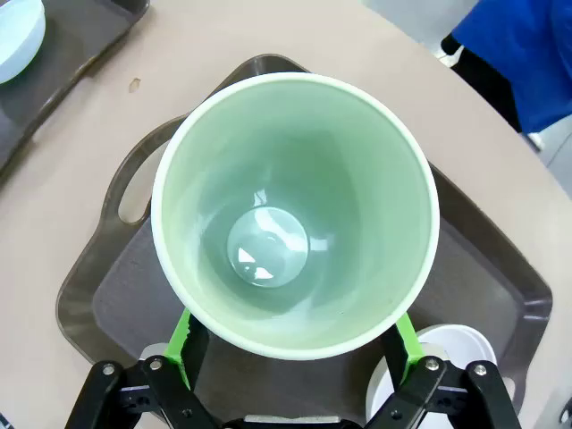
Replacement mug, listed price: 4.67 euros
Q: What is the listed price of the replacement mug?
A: The replacement mug is listed at 4.67 euros.
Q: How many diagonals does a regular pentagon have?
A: A regular pentagon has five diagonals.
Q: What's the depth of the pale green cup at (x=296, y=179) in this frame (m)? Roughly is fine. Just the number.
A: 0.17
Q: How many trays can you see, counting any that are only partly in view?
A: Two trays
Q: Is the spot at (x=86, y=216) less than 0.41 meters from the camera?
A: Yes
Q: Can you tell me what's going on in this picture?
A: A gripper with black and green fingers is at a pale green cup above a dark tray on a beige table, with some white dishware nearby and a person in blue at the edge.
